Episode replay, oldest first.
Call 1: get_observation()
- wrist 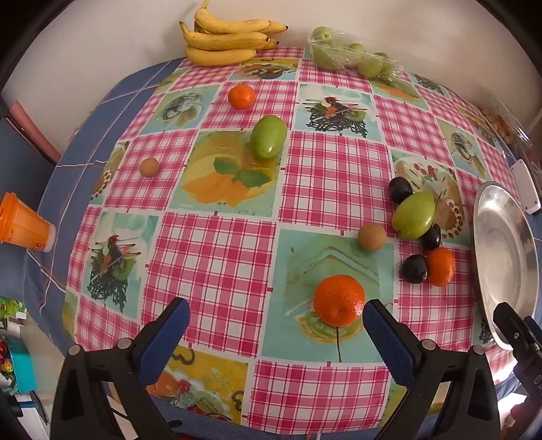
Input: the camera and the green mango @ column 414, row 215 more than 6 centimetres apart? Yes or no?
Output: yes
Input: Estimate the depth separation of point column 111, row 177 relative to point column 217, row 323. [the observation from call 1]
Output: That's about 6.5 centimetres.
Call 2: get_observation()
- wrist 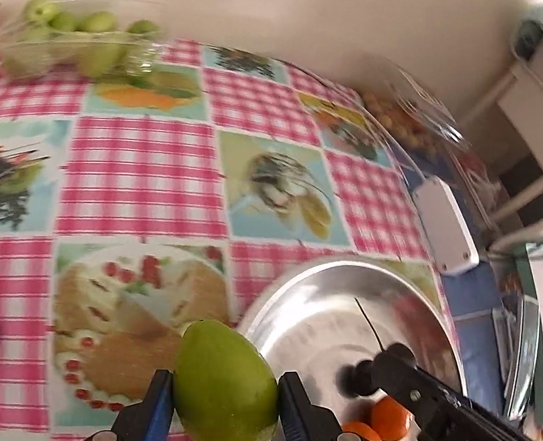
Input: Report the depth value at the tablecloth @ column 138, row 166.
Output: The tablecloth @ column 138, row 166 sits about 23.4 centimetres away.
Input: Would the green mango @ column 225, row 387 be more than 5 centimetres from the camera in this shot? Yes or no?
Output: yes
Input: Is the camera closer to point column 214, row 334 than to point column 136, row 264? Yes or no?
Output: yes
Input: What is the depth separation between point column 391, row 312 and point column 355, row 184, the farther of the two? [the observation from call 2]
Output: About 8.8 centimetres further away.
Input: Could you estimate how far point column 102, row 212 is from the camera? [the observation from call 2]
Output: Approximately 20.0 centimetres.
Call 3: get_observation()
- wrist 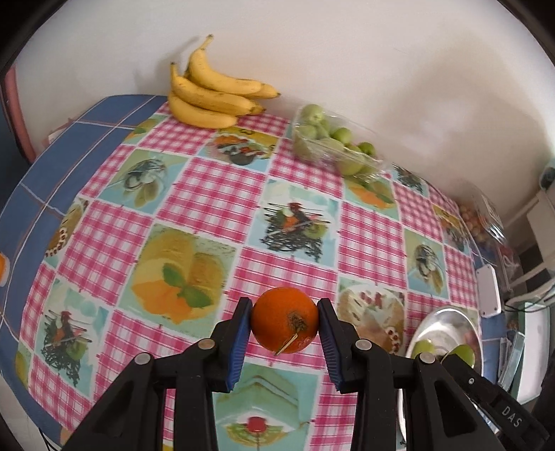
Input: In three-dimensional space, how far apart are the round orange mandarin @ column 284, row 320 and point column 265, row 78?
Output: Around 45.2 centimetres, point to point.
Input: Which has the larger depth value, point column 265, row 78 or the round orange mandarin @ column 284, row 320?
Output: Looks like point column 265, row 78.
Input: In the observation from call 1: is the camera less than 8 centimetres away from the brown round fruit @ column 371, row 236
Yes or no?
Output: no
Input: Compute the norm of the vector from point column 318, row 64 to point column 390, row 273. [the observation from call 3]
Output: About 40.2 centimetres, straight-line.
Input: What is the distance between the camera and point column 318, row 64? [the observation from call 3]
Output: Roughly 33.8 centimetres.
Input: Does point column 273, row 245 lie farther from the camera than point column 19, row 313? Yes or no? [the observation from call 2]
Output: yes
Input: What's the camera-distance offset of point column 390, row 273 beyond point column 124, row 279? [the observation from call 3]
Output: That's about 8.3 centimetres.
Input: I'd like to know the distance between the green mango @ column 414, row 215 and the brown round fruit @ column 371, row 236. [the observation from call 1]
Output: I'd say 4.6 centimetres.
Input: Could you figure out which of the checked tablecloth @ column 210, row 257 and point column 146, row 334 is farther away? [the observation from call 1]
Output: The checked tablecloth @ column 210, row 257 is deeper.
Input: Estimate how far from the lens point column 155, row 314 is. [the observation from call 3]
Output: 19.2 centimetres, roughly.
